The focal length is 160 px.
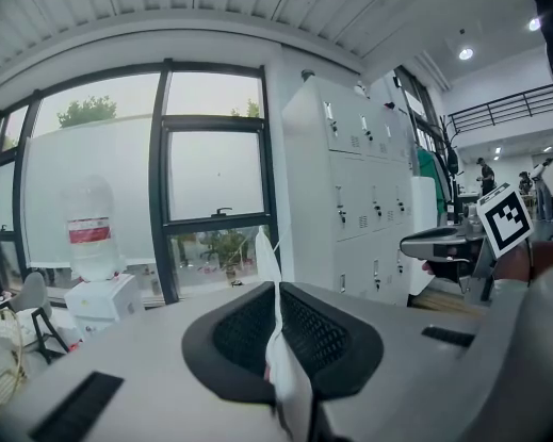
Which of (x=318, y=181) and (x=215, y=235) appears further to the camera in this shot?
(x=215, y=235)

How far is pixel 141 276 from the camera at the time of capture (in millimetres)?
1128

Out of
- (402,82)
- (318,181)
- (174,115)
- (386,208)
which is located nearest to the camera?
(318,181)

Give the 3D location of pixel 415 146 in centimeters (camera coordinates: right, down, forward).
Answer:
(143.5, -73.3, 124.4)

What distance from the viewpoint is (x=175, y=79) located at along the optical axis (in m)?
1.051

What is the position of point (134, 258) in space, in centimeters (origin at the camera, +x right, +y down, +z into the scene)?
(-117.1, 33.9, 108.5)

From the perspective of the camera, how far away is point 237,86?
127.5 cm

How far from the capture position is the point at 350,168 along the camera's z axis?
80.4 cm

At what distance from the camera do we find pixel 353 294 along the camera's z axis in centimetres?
86.9

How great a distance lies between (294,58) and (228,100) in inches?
32.74

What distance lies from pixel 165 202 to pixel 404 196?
73.29 inches

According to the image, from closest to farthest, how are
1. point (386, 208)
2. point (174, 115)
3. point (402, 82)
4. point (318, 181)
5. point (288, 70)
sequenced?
point (318, 181) < point (386, 208) < point (174, 115) < point (288, 70) < point (402, 82)

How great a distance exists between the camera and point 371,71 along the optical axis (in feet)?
4.535

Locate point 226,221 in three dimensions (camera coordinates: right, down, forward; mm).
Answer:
(-415, 4, 1306)

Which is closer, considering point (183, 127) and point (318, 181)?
point (318, 181)

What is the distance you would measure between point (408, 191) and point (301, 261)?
3.391 feet

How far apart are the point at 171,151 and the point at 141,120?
16.72 inches

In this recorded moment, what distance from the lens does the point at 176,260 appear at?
4.056 feet

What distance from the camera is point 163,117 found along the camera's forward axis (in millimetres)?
1010

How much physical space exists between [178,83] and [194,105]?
33.2 cm

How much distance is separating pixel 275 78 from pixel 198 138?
897mm

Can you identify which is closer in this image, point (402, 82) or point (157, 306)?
point (157, 306)

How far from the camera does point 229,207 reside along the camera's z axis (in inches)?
52.61
